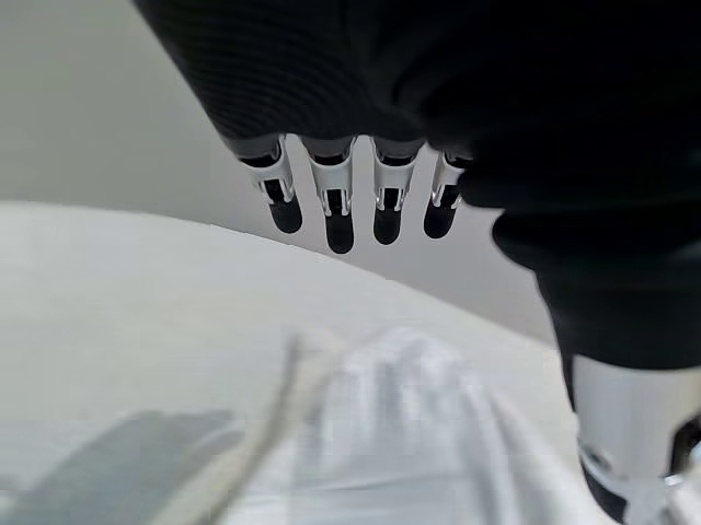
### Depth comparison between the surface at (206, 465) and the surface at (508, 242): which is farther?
The surface at (206, 465)

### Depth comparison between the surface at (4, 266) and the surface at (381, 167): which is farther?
The surface at (4, 266)

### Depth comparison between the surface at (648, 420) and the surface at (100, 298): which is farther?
The surface at (100, 298)

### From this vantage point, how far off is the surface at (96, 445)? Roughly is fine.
0.21 m

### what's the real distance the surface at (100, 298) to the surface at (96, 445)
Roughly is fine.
0.11 m

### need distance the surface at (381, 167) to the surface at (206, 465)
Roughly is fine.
0.20 m

